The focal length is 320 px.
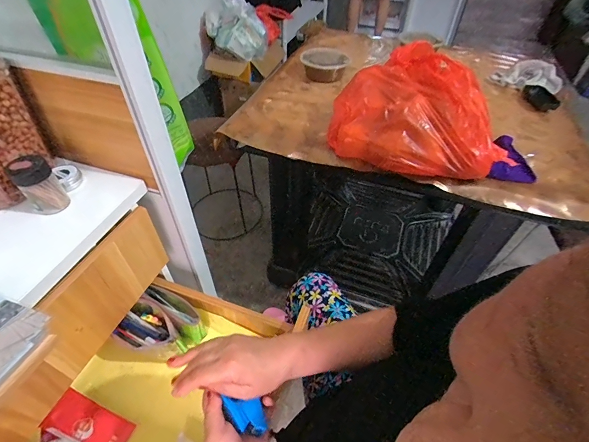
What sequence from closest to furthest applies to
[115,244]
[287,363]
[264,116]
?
1. [287,363]
2. [115,244]
3. [264,116]

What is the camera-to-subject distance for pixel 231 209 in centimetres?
161.6

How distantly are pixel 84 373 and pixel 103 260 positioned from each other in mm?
301

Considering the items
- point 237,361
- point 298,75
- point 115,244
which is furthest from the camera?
point 298,75

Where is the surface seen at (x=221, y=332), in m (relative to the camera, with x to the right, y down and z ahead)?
(-0.161, 0.248, 0.708)

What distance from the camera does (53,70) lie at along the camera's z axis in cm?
45.7

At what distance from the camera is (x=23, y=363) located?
33.1 cm

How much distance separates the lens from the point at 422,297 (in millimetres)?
1153

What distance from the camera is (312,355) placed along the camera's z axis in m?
0.421

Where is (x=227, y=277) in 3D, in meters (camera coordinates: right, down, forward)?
(-0.284, 0.239, 1.358)

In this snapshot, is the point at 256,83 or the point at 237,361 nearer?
the point at 237,361

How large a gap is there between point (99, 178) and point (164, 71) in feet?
0.712

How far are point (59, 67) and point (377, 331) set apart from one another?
0.583 m

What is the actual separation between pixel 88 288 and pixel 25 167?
19.4 centimetres

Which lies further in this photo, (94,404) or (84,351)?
(94,404)

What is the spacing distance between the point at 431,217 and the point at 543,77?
0.697 metres

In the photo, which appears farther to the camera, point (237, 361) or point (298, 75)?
point (298, 75)

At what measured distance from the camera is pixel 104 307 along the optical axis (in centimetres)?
53.0

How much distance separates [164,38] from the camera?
5.056 feet

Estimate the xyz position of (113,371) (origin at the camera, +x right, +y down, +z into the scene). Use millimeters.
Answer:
(-355, 295, 627)

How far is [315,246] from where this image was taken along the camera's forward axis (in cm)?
128.2

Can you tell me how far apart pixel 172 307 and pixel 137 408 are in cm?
18.7

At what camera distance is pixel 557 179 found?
64.5cm
